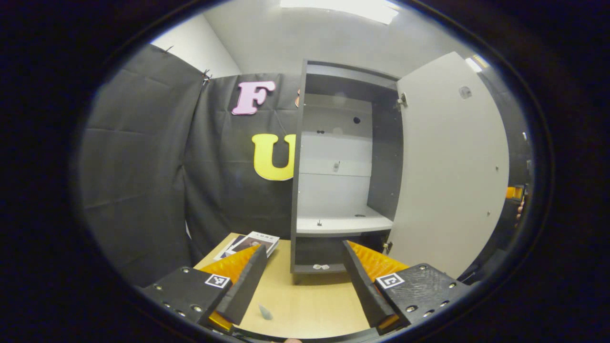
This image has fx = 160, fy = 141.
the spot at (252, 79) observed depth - 37.1 inches
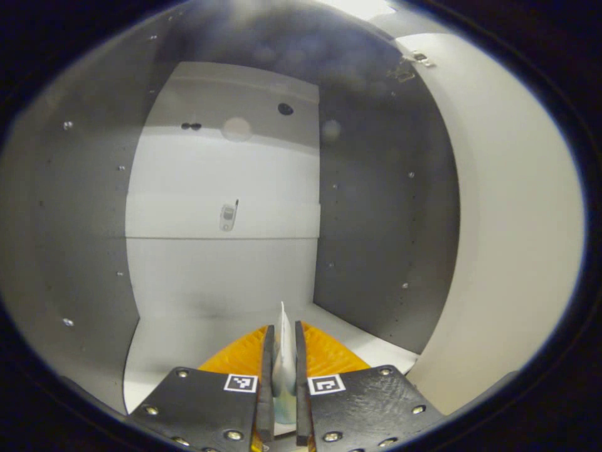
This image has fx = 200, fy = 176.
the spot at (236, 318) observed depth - 12.5 inches
